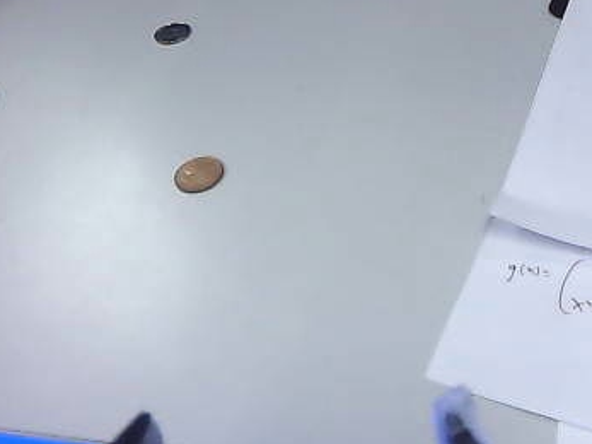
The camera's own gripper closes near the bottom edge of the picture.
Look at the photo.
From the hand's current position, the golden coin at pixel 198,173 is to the left.
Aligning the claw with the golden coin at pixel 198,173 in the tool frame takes 6.6 centimetres to the left and 10.2 centimetres down.
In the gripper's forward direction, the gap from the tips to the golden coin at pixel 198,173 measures 19.5 centimetres.
